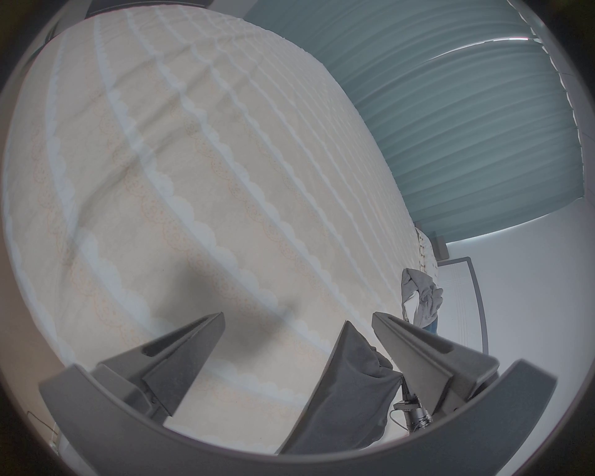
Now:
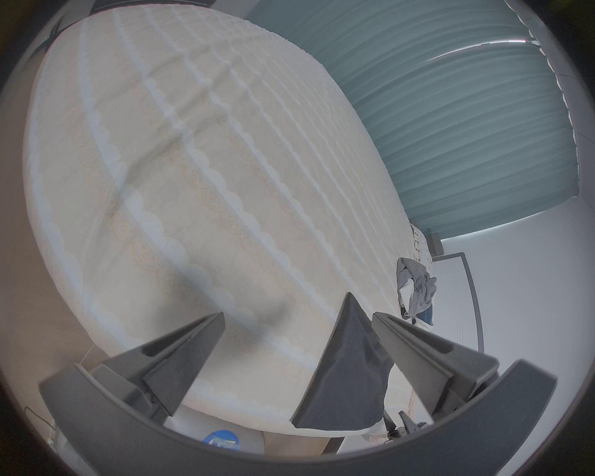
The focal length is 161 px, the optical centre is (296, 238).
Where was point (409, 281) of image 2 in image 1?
[414, 293]
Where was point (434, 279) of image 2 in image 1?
[440, 290]
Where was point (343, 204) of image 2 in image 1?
[343, 219]
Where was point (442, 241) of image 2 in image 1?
[447, 244]
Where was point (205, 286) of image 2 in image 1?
hidden
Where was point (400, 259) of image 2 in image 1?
[405, 270]
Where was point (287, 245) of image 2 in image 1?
[273, 281]
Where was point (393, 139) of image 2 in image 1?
[397, 140]
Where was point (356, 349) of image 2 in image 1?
[353, 381]
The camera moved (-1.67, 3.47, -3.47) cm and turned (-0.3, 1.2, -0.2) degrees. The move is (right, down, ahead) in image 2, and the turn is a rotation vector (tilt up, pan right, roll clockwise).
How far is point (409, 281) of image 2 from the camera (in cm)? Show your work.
Match in image 1: (414, 293)
Lens distortion: too large to triangulate
Estimated depth: about 53.4 cm
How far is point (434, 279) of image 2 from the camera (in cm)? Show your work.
Match in image 1: (440, 290)
Lens distortion: too large to triangulate
Estimated depth: about 52.9 cm
